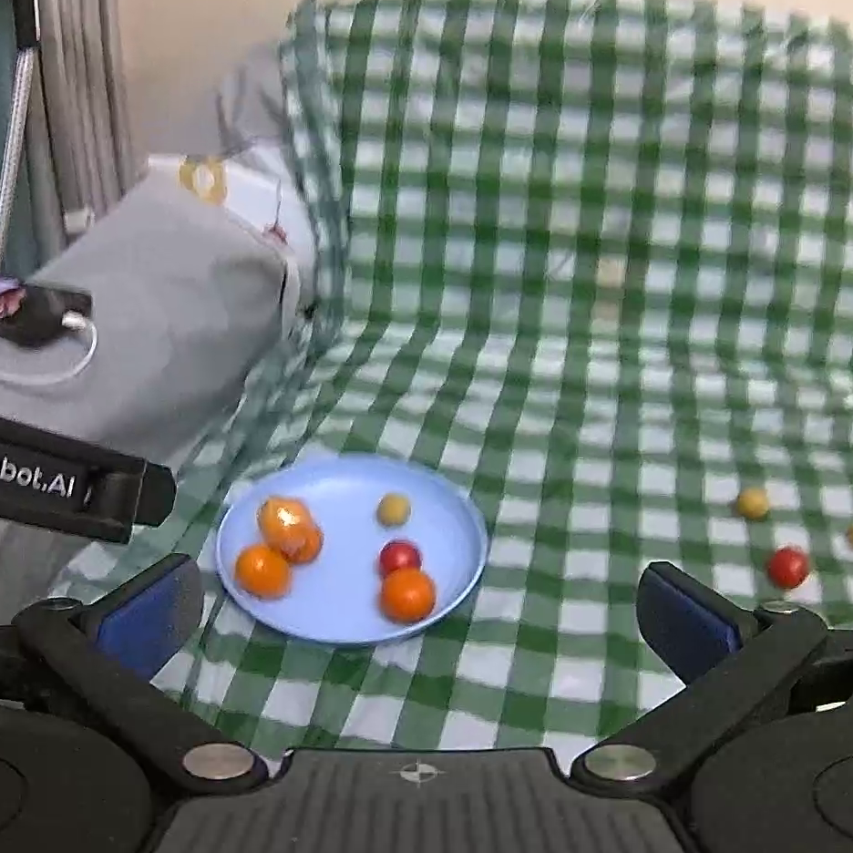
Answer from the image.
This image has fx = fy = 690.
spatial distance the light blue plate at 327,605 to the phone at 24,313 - 32 cm.
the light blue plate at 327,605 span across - 19 cm.
